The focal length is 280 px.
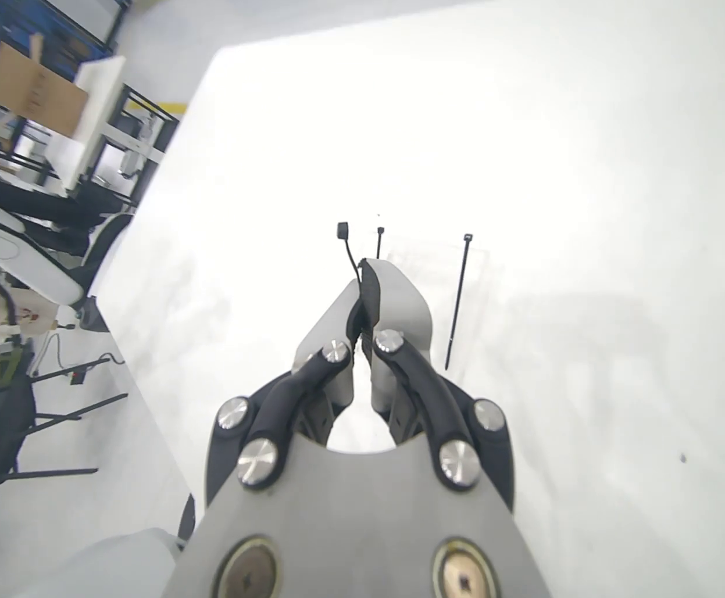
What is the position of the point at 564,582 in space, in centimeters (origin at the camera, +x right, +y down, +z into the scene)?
(10.9, 15.1, 14.4)

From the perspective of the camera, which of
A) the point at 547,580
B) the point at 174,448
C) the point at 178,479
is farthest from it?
the point at 178,479

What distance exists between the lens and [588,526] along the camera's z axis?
144 millimetres

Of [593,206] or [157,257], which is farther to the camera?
[157,257]

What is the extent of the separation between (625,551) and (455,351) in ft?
0.41

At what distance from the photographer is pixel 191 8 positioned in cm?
227.5

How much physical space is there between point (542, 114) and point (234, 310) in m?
0.36

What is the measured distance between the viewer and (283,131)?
34.0 centimetres

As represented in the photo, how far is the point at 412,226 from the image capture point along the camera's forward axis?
0.23 m

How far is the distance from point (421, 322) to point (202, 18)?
3.47 metres

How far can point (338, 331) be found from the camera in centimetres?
9.3

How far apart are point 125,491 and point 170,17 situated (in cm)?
417.3

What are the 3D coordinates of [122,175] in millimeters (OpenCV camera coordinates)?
(-2077, -1077, 2245)

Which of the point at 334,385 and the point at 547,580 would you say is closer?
the point at 334,385

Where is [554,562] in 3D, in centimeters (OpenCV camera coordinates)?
(10.6, 14.4, 14.8)

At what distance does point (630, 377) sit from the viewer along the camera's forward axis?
0.475 ft

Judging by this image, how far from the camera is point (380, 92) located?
26.1cm

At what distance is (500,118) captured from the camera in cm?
19.6

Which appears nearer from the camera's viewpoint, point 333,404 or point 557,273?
point 333,404

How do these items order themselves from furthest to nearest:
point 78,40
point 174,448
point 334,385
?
point 78,40 > point 174,448 > point 334,385

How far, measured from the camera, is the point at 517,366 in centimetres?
17.3

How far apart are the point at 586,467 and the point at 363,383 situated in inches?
5.75

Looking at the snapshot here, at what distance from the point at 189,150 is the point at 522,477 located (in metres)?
0.65
